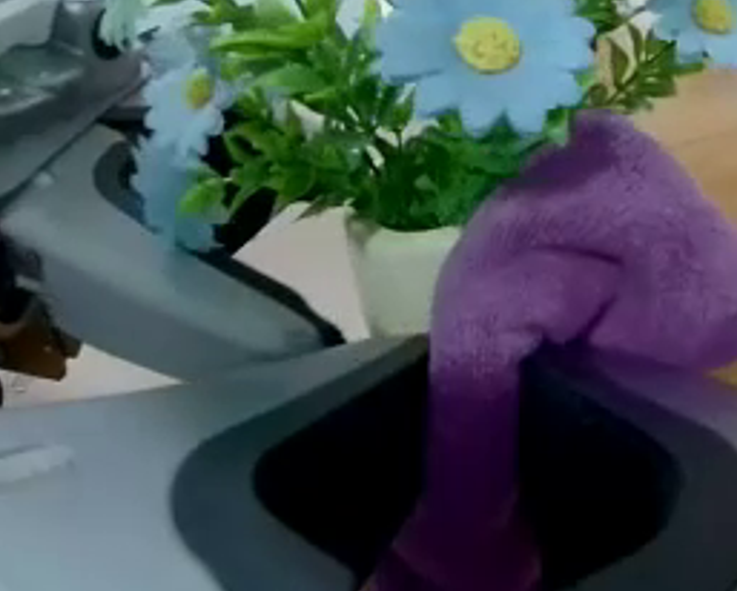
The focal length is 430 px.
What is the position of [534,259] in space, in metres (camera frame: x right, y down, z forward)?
(0.039, -0.007, 0.099)

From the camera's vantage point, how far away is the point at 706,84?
0.893ft

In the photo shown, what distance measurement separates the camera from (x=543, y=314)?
10.0 cm

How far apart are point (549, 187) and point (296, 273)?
0.688 feet

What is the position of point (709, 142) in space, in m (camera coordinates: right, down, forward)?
(0.222, -0.086, 0.216)

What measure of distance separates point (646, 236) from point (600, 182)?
0.69 inches

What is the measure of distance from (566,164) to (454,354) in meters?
0.05

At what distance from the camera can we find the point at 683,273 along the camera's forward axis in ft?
0.30

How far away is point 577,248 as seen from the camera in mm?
96

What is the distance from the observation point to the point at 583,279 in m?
0.10

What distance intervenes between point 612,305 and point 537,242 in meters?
0.03

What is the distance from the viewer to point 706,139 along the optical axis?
22.0 centimetres

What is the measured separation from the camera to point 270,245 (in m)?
0.33

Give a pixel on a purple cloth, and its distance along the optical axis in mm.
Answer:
[560,314], 99 mm

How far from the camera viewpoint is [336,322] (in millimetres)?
234
